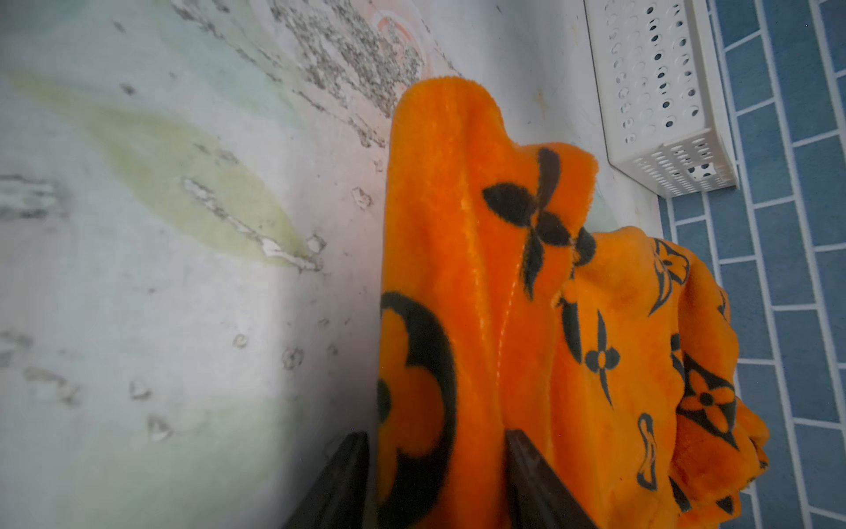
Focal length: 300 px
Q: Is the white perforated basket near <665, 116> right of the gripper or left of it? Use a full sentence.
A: The lateral correction needed for the white perforated basket near <665, 116> is to the right.
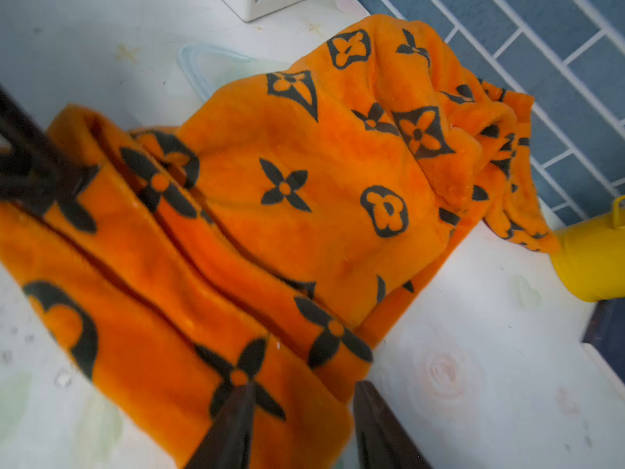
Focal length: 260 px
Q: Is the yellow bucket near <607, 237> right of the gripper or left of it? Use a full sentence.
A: The lateral correction needed for the yellow bucket near <607, 237> is to the right.
